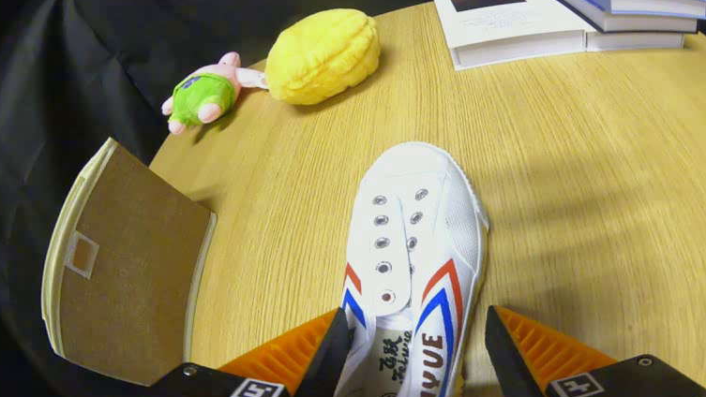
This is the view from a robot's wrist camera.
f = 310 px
How far apart are the small toy at (205, 95) and the white shoe at (413, 289) in real space, point to point in m? Round it. 0.51 m
Which is further off, the tabletop at (603, 197) or the small toy at (205, 95)? The small toy
Let me know the depth of the white shoe at (413, 289). Report lengths in m. Round it. 0.15 m
Which would the camera see as farther away: pixel (284, 256) or pixel (198, 37)? Pixel (198, 37)
Between pixel (367, 25) and pixel (535, 238), which is nearer the lens? Pixel (535, 238)
